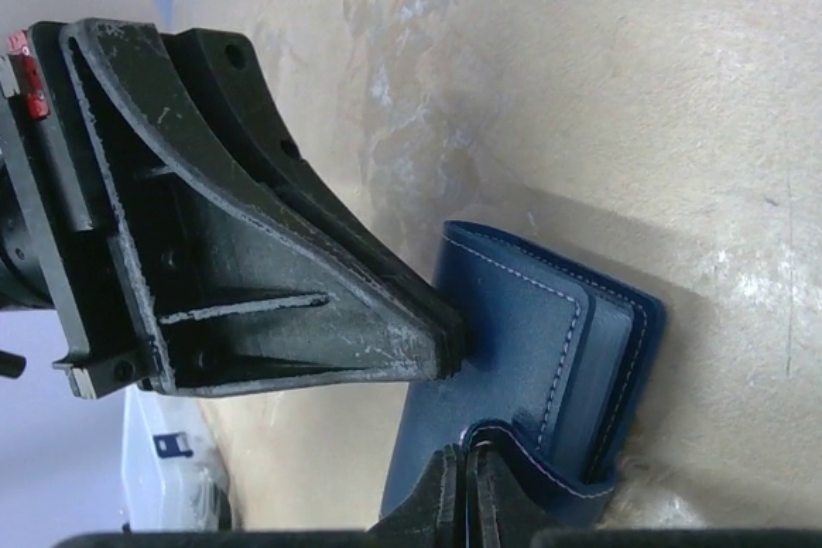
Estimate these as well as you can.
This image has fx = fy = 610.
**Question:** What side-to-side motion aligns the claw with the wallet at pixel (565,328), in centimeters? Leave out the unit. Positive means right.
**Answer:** 2.3

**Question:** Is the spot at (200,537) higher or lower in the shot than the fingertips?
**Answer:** lower

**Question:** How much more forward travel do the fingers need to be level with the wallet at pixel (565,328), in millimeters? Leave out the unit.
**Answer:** 21

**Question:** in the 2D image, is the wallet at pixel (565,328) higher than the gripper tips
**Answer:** yes

